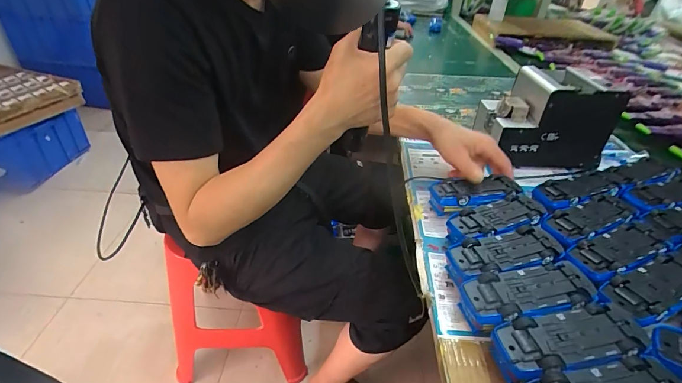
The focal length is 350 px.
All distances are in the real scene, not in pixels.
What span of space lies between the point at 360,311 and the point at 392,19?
527mm

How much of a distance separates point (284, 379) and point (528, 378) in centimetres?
86.3

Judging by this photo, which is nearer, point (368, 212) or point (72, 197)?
point (368, 212)

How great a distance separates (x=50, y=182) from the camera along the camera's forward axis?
170.3 cm

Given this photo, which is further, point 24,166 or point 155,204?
point 24,166

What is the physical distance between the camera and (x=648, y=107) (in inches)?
34.93

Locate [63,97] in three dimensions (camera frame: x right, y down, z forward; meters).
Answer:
(-1.338, -0.455, 1.709)

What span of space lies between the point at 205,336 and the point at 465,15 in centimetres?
228.2

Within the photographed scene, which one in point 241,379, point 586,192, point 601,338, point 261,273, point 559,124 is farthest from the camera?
point 241,379

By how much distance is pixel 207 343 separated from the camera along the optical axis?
884 millimetres

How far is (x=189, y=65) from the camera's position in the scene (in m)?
0.444

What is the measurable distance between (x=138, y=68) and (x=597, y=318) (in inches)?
22.04

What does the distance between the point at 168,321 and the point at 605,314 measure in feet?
3.859

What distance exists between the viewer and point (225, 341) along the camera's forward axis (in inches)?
34.75

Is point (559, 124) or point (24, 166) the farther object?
point (24, 166)

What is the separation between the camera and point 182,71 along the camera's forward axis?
0.441 metres

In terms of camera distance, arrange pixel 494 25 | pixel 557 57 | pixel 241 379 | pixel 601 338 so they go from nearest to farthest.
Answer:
1. pixel 601 338
2. pixel 241 379
3. pixel 557 57
4. pixel 494 25

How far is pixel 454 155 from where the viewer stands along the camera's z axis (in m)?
0.548

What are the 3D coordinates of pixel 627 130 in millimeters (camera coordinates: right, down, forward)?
(652, -139, 811)

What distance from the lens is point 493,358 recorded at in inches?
13.64

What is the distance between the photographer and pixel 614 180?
543mm

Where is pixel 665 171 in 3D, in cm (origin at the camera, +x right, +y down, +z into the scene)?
(52.2, -3.2, 57.1)

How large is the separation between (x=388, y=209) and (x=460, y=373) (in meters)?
0.597
